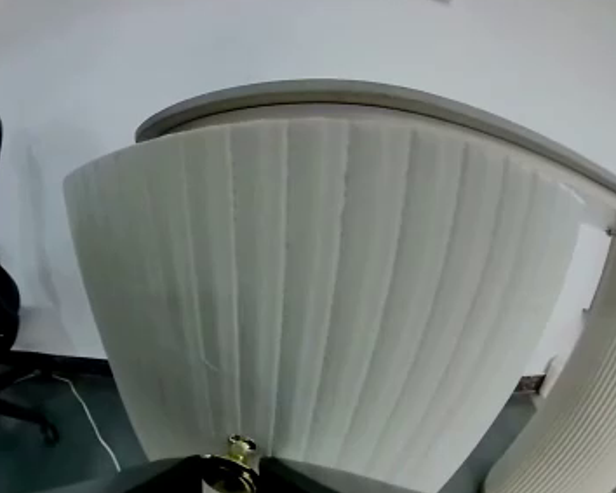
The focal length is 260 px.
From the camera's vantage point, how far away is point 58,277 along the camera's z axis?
652 mm

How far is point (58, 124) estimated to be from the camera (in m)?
0.569

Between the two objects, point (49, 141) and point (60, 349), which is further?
point (60, 349)

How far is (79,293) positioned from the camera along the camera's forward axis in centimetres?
67.3

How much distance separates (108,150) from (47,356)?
0.897 m

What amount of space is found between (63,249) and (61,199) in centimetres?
16.8

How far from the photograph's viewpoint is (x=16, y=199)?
0.578m

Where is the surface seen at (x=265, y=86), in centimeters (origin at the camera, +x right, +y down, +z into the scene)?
(-2.3, -10.5, 16.8)

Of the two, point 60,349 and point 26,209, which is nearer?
point 26,209

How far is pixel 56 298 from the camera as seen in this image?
0.662m

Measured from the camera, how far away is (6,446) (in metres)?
0.324

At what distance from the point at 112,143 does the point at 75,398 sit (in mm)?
892

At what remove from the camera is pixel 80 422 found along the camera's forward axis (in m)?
0.520

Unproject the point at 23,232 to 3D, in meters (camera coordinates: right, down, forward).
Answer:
(-0.947, -0.129, 0.602)

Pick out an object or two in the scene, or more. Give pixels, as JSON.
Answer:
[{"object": "small brass knob", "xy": [241, 457]}, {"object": "drawer", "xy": [345, 297]}]

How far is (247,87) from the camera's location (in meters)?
0.170

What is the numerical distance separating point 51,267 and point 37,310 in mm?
235

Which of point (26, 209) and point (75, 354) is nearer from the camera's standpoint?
point (26, 209)
